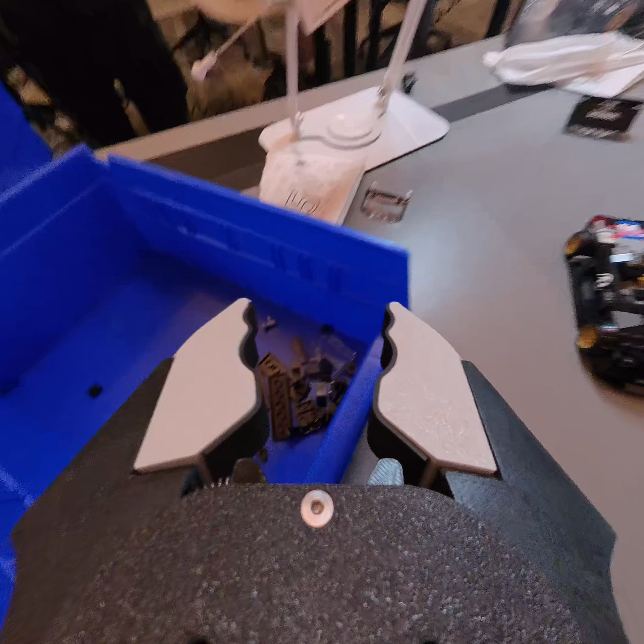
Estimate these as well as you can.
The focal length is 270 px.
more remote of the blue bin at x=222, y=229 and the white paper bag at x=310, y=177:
the white paper bag
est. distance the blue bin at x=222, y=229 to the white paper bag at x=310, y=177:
169 mm
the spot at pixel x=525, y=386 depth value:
206 mm
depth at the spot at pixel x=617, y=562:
156 mm
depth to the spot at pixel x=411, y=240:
283 mm
